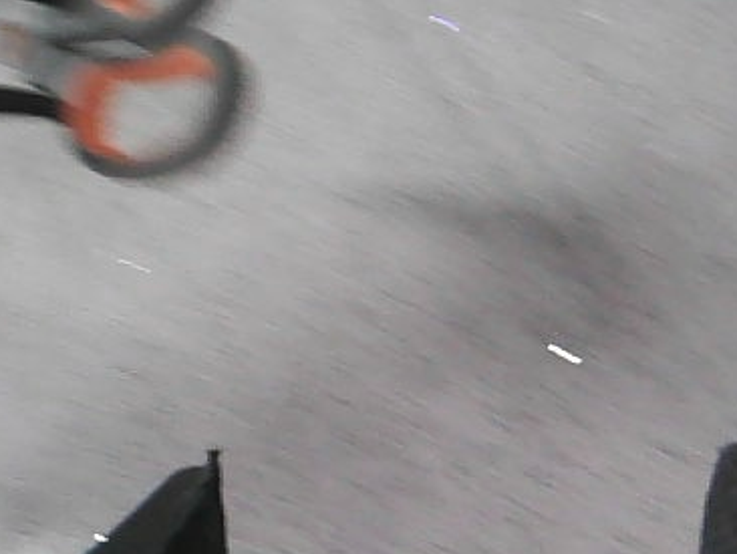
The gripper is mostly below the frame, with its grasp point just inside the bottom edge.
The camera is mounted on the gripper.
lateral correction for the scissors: Left
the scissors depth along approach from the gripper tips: 17 centimetres
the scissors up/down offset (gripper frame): Up 3 centimetres
